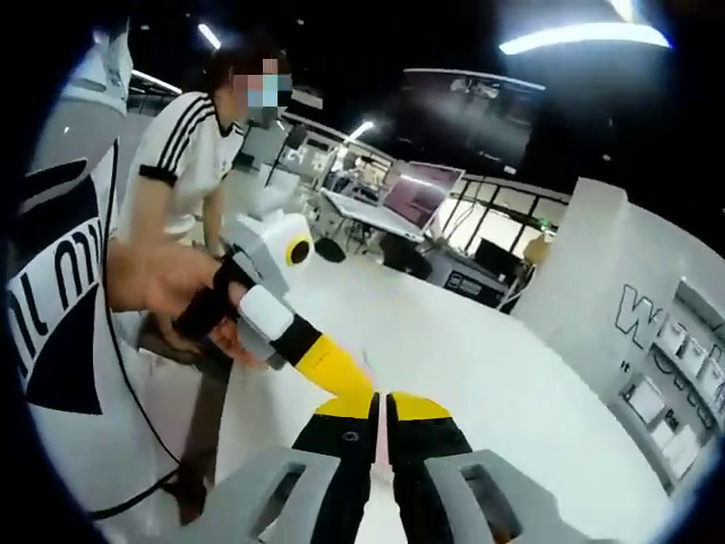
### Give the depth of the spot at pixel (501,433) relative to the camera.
Approximately 26.2 cm.

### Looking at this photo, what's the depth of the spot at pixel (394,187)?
Maybe 90.8 cm.

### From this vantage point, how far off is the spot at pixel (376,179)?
Depth: 521.4 cm.

